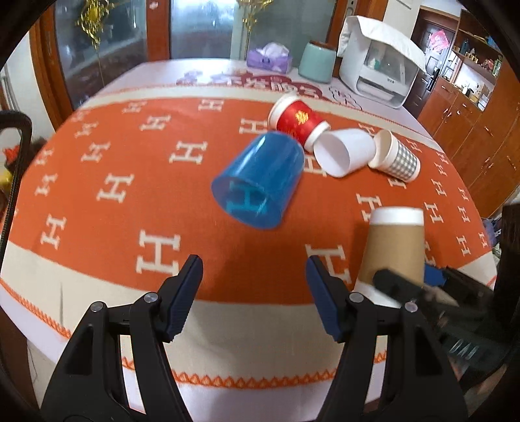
> Across, is the blue plastic cup at pixel (260, 175) bigger than 4 cm?
[A] Yes
[B] No
A
> Using depth, how far is the white cup at pixel (342, 151) from the blue plastic cup at pixel (260, 175)?
[A] 13.8 cm
[B] 8.7 cm
A
> What is the maximum extent of the blue plastic cup at pixel (260, 175)?
[A] 11.3 cm
[B] 17.9 cm
A
